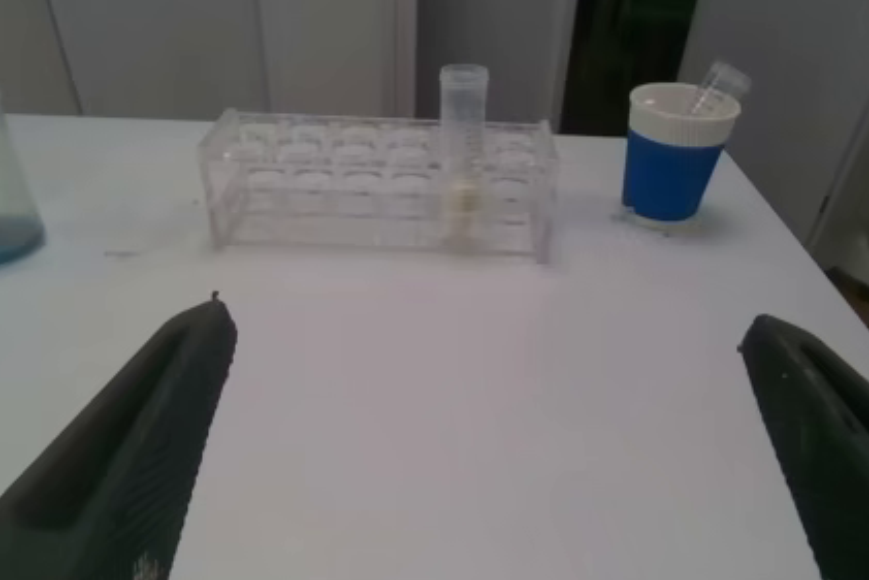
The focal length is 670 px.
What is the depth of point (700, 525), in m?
0.30
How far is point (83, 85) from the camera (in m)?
1.36
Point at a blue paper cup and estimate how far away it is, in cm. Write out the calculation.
Location: (673, 143)
Endpoints: (675, 221), (686, 86)
Span in the image = sqrt((686 - 675)**2 + (221 - 86)**2) = 135 px
True span ~ 10.2 cm
Distance from the camera = focal length * true span / span in the image = 670 * 10.2 / 135 = 50.6 cm
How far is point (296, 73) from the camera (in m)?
1.27
